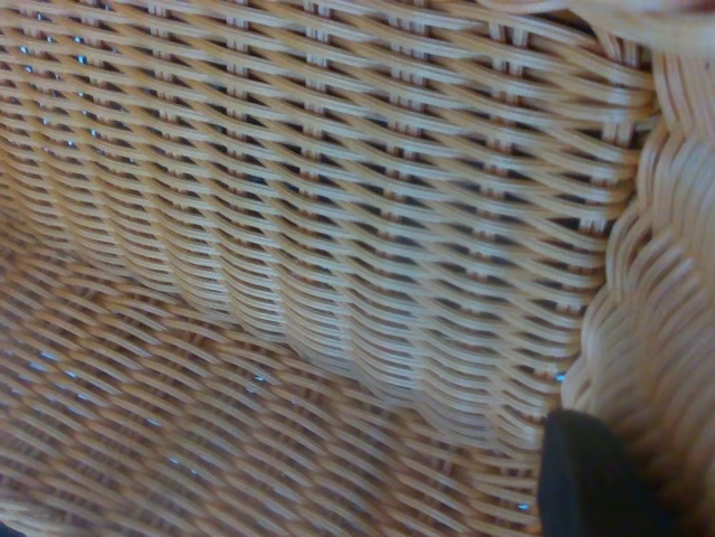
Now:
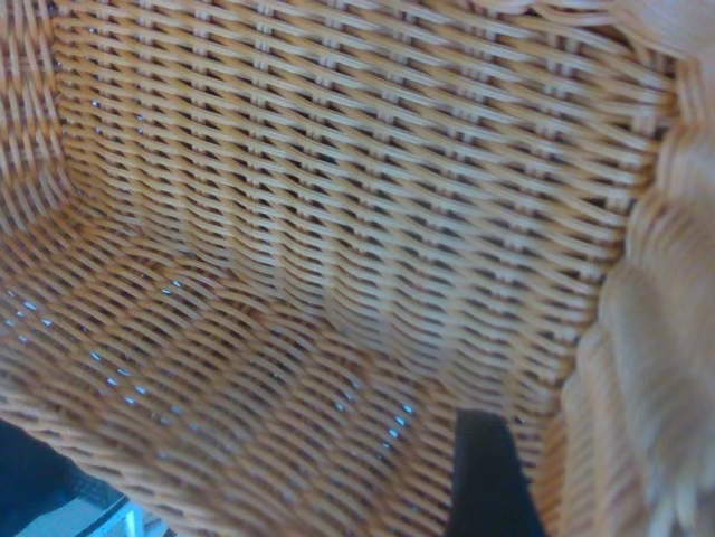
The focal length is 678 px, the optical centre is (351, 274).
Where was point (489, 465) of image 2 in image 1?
on the gripper
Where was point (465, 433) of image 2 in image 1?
on the gripper
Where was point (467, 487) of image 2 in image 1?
on the gripper
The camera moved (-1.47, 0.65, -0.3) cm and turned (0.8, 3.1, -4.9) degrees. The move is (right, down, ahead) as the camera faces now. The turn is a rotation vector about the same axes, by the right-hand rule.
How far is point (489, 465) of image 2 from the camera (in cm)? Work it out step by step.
Match in image 1: it moves with the camera, so can't triangulate
Depth ≈ 10.1 cm
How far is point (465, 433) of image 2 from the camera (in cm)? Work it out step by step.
Match in image 1: it moves with the camera, so can't triangulate
Depth ≈ 11.3 cm
